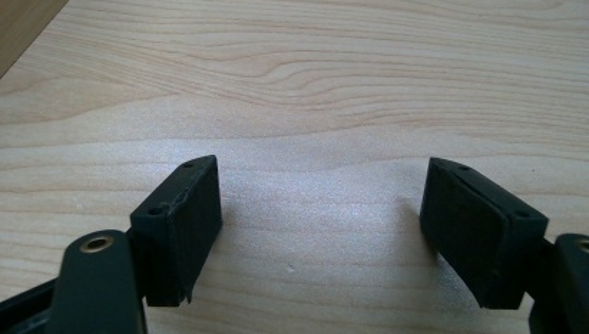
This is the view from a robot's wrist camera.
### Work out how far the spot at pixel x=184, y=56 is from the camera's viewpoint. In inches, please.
The spot at pixel x=184, y=56 sits 5.6 inches from the camera.

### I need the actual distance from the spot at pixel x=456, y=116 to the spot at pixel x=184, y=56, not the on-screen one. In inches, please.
distance from the spot at pixel x=456, y=116 to the spot at pixel x=184, y=56 is roughly 4.8 inches

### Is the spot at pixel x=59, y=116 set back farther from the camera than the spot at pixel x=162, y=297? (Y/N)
Y

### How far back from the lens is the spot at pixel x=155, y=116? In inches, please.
The distance between the lens and the spot at pixel x=155, y=116 is 4.9 inches.

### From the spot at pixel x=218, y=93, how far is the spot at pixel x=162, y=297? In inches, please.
The Euclidean distance from the spot at pixel x=218, y=93 to the spot at pixel x=162, y=297 measures 3.5 inches.

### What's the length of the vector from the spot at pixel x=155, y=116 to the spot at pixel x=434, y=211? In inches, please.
A straight line from the spot at pixel x=155, y=116 to the spot at pixel x=434, y=211 would be 4.2 inches long.

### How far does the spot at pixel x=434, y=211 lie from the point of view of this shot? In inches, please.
The spot at pixel x=434, y=211 sits 3.3 inches from the camera.

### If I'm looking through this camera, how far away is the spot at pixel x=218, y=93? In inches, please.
The camera sees the spot at pixel x=218, y=93 at a depth of 5.2 inches.

